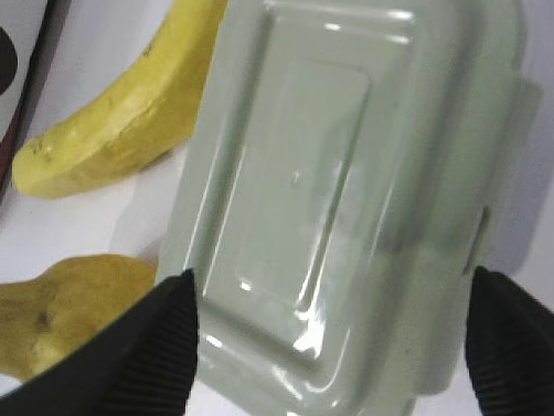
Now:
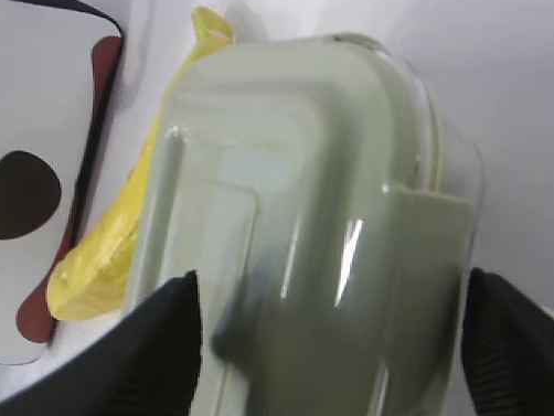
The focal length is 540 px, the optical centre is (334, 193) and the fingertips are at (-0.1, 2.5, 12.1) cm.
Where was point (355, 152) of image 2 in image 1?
[478, 43]
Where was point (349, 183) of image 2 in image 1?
[473, 68]
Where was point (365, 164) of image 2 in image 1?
[487, 53]
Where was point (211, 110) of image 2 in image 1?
out of view
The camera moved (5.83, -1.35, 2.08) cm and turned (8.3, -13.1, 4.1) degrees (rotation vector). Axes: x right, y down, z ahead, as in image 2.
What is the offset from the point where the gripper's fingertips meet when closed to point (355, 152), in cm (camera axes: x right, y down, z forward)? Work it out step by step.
Match in image 1: (478, 43)
Lens distortion: small
Corrected for the turn = (478, 43) rotated by (-8.3, 13.1, -4.1) degrees = (605, 100)
Parallax in x = 605 - 355 = 250 px
Pixels from centre = 605 - 334 = 271 px
Depth = (focal length × move right - pixels from centre × move ahead) / parallax = (540 × 5.83 - 271 × 2.08) / 250 = (3148.2 - 563.68) / 250 = 2584.52 / 250 = 10.3 cm
Right of the camera = (x - centre x) × depth / focal length = (355 - 334) × 10.3 / 540 = 0.4 cm
Down from the camera = (y - centre y) × depth / focal length = (152 - 193) × 10.3 / 540 = -0.8 cm
Offset = (right, down, depth) - fingertips = (0.4, -0.8, 10.3) - (-0.1, 2.5, 12.1) = (0.5, -3.3, -1.8) cm
Would closing now pinch that exact spot? no
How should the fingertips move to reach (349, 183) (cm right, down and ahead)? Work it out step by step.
Match in image 1: (473, 68)
Lens distortion: small
Corrected for the turn = (473, 68) rotated by (-8.3, 13.1, -4.1) degrees = (603, 126)
Parallax in x = 603 - 349 = 254 px
Pixels from centre = 603 - 334 = 269 px
Depth = (focal length × move right - pixels from centre × move ahead) / parallax = (540 × 5.83 - 269 × 2.08) / 254 = (3148.2 - 559.52) / 254 = 2588.68 / 254 = 10.2 cm
Right of the camera = (x - centre x) × depth / focal length = (349 - 334) × 10.2 / 540 = 0.3 cm
Down from the camera = (y - centre y) × depth / focal length = (183 - 193) × 10.2 / 540 = -0.2 cm
Offset = (right, down, depth) - fingertips = (0.3, -0.2, 10.2) - (-0.1, 2.5, 12.1) = (0.4, -2.7, -1.9) cm
Would closing now pinch that exact spot? no
